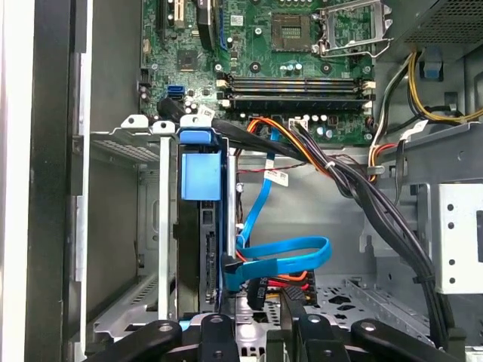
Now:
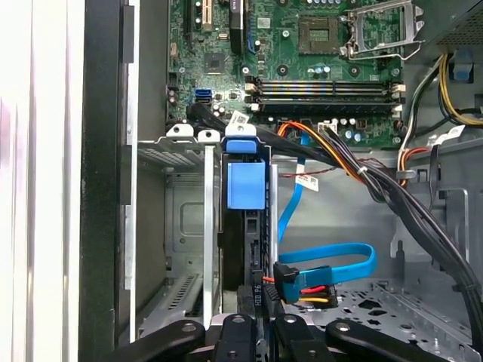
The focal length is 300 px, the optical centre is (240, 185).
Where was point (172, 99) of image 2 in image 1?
[144, 96]
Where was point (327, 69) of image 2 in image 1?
[299, 66]
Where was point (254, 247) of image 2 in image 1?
[210, 239]
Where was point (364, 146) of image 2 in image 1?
[336, 143]
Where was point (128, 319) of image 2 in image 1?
[79, 312]
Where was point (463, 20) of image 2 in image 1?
[426, 18]
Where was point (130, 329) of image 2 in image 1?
[81, 323]
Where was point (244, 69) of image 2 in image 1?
[217, 66]
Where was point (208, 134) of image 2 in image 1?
[163, 125]
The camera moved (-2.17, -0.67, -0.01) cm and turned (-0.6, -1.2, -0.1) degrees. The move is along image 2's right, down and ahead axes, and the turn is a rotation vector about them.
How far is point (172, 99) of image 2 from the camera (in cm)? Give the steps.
In image 1: (144, 96)
Lens distortion: small
Corrected for the turn = (144, 96) rotated by (0.6, 1.2, 0.1) degrees = (151, 93)
Disparity in x = 151 - 172 = -21 px
Pixels from centre = 151 - 240 = -89 px
Depth = (focal length × move right - pixels from centre × move ahead) / disparity = (300 × (-2.17) - (-89) × (-0.01)) / (-21) = (-651 - 0.89) / (-21) = -651.89 / (-21) = 31.0 cm
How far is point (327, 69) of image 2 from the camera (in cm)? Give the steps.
In image 1: (299, 66)
Lens distortion: small
Corrected for the turn = (299, 66) rotated by (0.6, 1.2, 0.1) degrees = (306, 62)
Disparity in x = 306 - 327 = -21 px
Pixels from centre = 306 - 240 = 66 px
Depth = (focal length × move right - pixels from centre × move ahead) / disparity = (300 × (-2.17) - 66 × (-0.01)) / (-21) = (-651 - (-0.66)) / (-21) = -650.34 / (-21) = 31.0 cm
